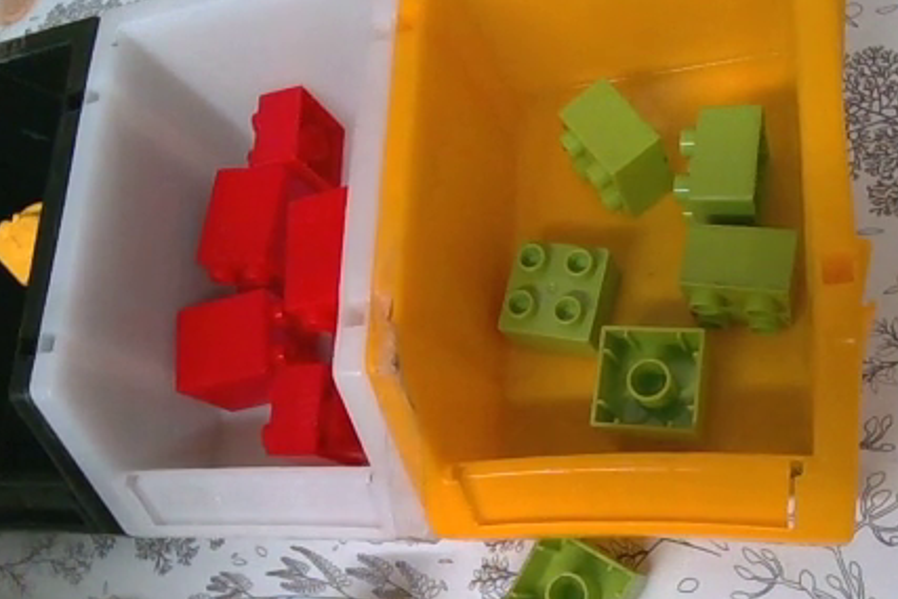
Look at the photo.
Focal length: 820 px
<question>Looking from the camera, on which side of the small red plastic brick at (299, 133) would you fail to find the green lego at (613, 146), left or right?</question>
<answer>Left.</answer>
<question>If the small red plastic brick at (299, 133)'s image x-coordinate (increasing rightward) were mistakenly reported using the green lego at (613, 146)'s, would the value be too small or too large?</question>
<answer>Too large.</answer>
